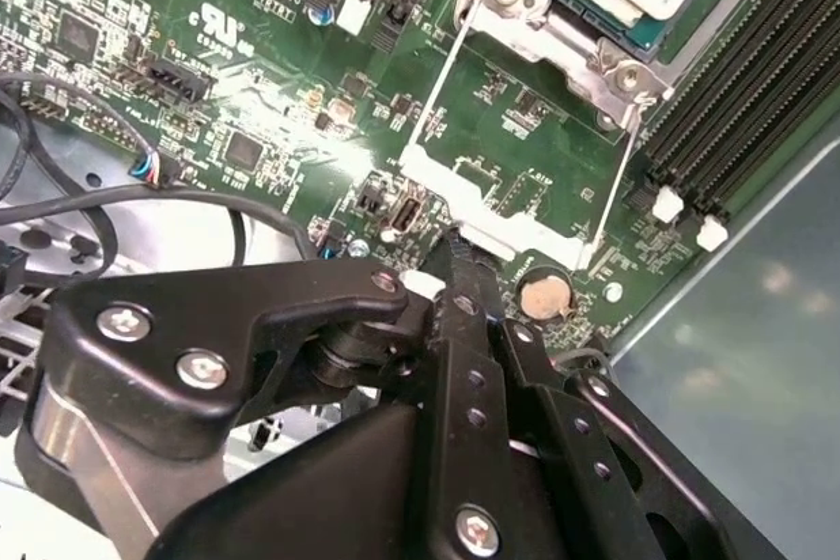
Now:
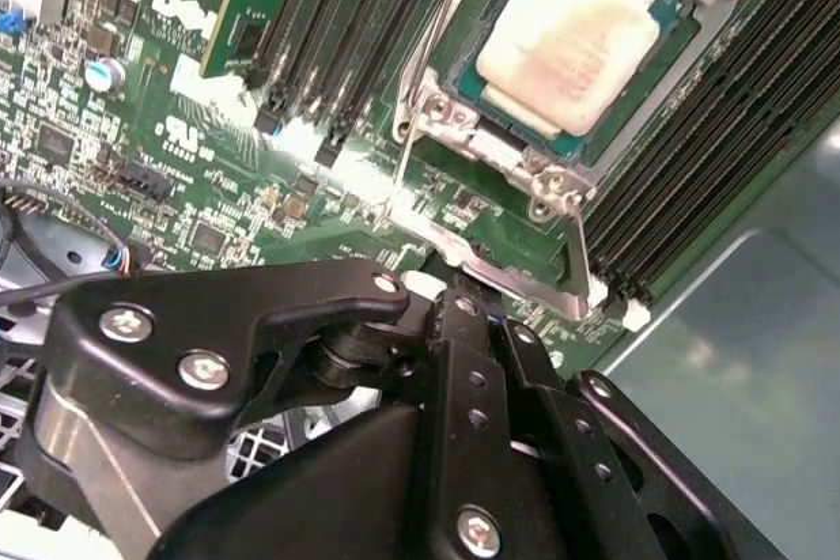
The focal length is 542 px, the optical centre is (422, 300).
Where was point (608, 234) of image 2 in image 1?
[684, 140]
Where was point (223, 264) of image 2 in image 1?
[258, 181]
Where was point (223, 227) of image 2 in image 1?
[261, 137]
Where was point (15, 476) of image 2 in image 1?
hidden
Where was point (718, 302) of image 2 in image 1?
[806, 214]
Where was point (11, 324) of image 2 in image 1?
[24, 254]
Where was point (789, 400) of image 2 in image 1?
out of view
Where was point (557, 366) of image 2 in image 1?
[616, 300]
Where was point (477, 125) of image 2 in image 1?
[548, 11]
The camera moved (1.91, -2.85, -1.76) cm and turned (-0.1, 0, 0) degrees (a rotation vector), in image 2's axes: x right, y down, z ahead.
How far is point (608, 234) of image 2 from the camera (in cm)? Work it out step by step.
Match in image 1: (684, 140)
Lens distortion: small
Without the rotation = (684, 140) rotated by (0.1, 0, 0) degrees = (684, 139)
Disparity in y = 139 - 234 = -95 px
Pixels from centre = 139 - 300 = -161 px
Depth = (focal length × move down - pixels from centre × move ahead) / disparity = (542 × (-2.85) - (-161) × (-1.76)) / (-95) = (-1544.7 - 283.36) / (-95) = -1828.06 / (-95) = 19.2 cm
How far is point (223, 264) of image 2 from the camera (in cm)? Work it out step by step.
Match in image 1: (258, 181)
Lens distortion: small
Without the rotation = (258, 181) rotated by (0.1, 0, 0) degrees = (258, 180)
Disparity in y = 180 - 264 = -84 px
Pixels from centre = 180 - 300 = -120 px
Depth = (focal length × move down - pixels from centre × move ahead) / disparity = (542 × (-2.85) - (-120) × (-1.76)) / (-84) = (-1544.7 - 211.2) / (-84) = -1755.9 / (-84) = 20.9 cm
